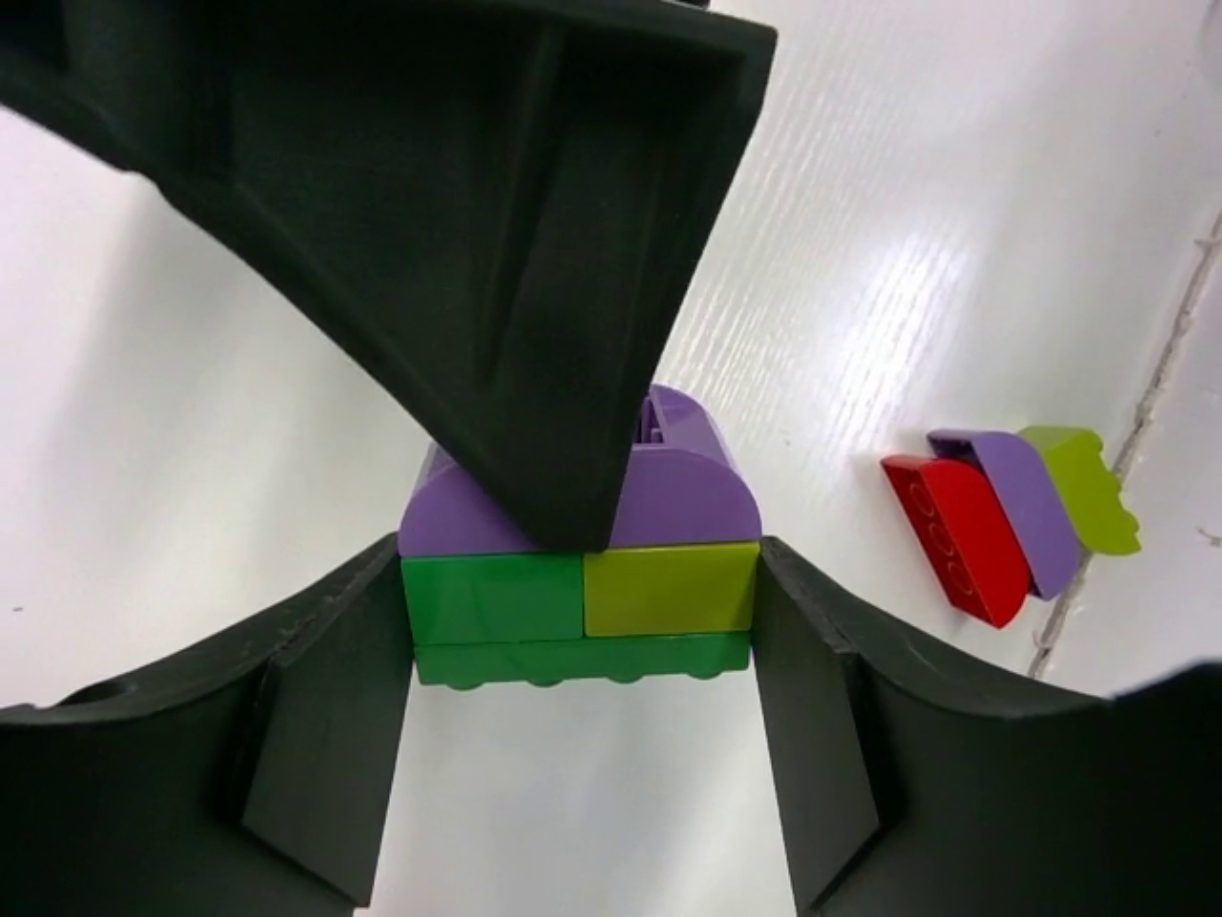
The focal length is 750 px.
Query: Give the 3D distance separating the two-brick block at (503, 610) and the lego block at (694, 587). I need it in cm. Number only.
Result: 3.4
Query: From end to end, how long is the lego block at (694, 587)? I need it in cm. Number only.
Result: 3.0
